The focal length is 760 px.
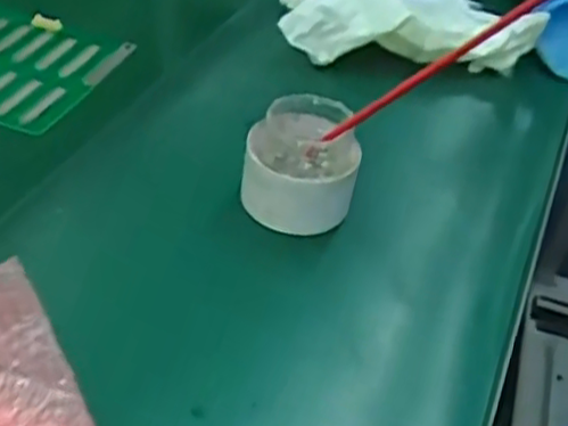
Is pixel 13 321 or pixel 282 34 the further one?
pixel 282 34

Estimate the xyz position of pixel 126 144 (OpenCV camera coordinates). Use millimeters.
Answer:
(-127, -56, 609)

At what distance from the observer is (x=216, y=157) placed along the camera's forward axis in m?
0.581

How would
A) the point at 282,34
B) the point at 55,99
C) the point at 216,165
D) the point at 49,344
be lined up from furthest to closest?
the point at 282,34
the point at 55,99
the point at 216,165
the point at 49,344

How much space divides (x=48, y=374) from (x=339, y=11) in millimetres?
495

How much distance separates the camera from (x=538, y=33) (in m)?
0.820

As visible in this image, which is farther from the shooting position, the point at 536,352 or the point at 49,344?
the point at 536,352

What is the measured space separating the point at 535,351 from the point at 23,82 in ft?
1.858

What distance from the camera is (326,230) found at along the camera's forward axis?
0.577m

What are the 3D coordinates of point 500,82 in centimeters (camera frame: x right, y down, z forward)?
(23.7, -14.3, 84.5)

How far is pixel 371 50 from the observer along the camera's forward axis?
0.805 meters

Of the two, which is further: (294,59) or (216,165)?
(294,59)

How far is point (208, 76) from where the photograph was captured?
921 millimetres

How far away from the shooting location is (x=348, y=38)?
79.0cm

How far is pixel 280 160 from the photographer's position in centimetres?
55.8

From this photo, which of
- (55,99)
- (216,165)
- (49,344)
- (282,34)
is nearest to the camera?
(49,344)

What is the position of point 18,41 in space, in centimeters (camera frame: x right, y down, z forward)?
(-26.3, -17.0, 74.1)

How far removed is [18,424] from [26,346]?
52mm

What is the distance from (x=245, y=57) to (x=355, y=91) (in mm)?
139

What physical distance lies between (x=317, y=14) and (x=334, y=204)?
291 mm

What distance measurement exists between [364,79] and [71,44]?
0.305 meters

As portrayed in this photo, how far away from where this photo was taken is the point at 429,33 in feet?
2.595

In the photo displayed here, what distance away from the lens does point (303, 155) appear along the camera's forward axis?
21.45 inches
